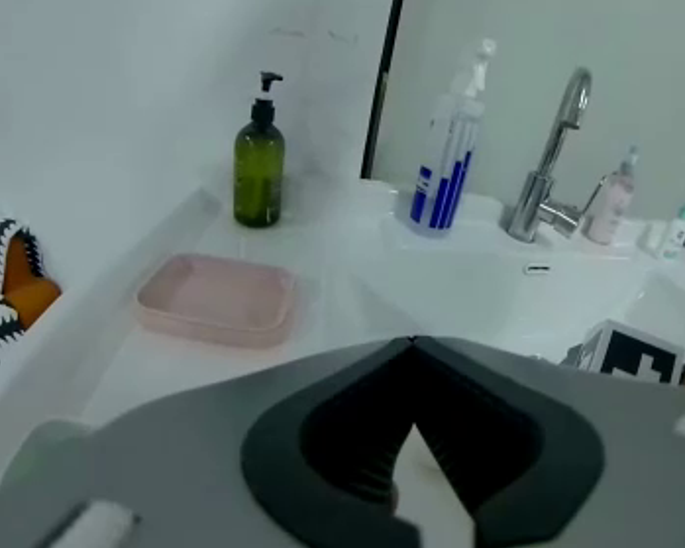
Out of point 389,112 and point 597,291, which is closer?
point 597,291

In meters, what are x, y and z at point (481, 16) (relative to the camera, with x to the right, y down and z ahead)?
(0.250, -0.487, 0.382)

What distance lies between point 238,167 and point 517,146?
0.564 m

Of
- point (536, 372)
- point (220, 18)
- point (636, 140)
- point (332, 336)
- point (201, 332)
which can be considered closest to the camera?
point (536, 372)

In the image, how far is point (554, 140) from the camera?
314 millimetres

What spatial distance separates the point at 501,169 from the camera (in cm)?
56.3

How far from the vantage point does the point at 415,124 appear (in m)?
0.513

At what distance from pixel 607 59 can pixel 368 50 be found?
62.4 cm

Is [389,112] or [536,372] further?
[389,112]

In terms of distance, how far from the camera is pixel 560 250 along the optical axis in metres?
0.391

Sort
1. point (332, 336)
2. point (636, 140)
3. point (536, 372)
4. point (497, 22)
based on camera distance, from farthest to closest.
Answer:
point (636, 140)
point (497, 22)
point (332, 336)
point (536, 372)

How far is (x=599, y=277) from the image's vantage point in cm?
39.1

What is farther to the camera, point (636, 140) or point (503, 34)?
point (636, 140)

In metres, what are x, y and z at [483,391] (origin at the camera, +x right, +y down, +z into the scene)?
(0.035, 0.033, 0.073)

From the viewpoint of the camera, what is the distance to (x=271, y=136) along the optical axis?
32.3cm

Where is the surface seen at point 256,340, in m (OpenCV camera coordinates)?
(-0.065, 0.051, 0.230)

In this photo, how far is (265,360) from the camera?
8.79 inches

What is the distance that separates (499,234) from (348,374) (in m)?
0.408

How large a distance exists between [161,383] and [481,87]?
0.381 meters

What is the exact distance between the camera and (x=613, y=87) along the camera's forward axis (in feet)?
1.401

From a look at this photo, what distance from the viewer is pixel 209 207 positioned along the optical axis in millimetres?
386

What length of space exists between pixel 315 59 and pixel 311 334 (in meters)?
0.334

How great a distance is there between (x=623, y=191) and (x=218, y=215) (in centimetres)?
65.8
